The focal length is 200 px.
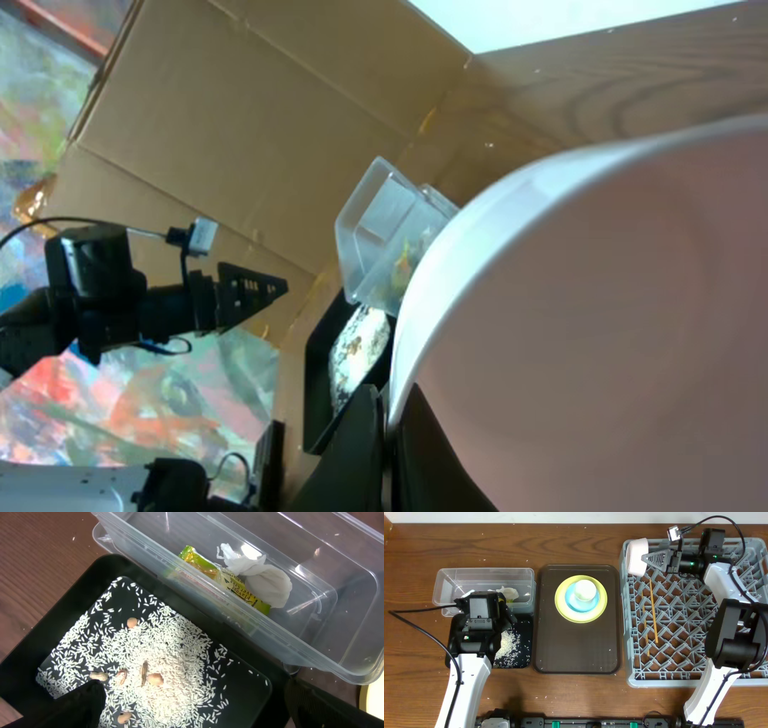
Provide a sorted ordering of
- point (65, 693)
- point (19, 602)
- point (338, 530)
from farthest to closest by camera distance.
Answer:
point (19, 602)
point (65, 693)
point (338, 530)

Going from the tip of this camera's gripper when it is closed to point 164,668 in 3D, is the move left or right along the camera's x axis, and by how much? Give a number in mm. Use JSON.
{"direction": "left", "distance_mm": 34}

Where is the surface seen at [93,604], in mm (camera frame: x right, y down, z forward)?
(-128, -21, 248)

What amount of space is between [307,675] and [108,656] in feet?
0.815

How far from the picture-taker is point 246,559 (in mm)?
242

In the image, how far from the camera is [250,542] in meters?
0.279

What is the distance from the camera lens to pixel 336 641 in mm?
209

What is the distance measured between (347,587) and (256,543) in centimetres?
13.0

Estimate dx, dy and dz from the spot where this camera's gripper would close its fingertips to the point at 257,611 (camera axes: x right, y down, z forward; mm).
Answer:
(55, -41, 68)

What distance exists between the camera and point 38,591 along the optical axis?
0.251 metres

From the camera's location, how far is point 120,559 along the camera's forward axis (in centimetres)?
24.5

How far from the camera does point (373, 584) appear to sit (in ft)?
0.671

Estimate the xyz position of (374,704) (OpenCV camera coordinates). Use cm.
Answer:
(21.7, 10.1, 23.2)

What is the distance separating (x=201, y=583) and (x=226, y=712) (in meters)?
0.157

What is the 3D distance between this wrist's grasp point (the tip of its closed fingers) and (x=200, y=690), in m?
0.146

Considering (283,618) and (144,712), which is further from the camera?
(283,618)

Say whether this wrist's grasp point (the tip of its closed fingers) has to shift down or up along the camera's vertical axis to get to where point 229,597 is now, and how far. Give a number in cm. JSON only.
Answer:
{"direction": "up", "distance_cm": 5.3}

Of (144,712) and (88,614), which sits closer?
(144,712)

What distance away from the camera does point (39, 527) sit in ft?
0.889

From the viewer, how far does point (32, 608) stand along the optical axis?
246 mm

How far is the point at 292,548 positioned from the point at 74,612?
0.962ft

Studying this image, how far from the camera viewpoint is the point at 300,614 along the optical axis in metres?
0.258

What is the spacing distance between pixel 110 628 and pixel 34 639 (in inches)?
3.11

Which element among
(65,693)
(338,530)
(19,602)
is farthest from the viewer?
(19,602)

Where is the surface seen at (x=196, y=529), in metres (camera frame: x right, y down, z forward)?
(0.004, -0.132, 0.281)

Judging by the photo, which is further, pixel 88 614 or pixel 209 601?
pixel 88 614

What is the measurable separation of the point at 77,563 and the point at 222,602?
8.14 inches
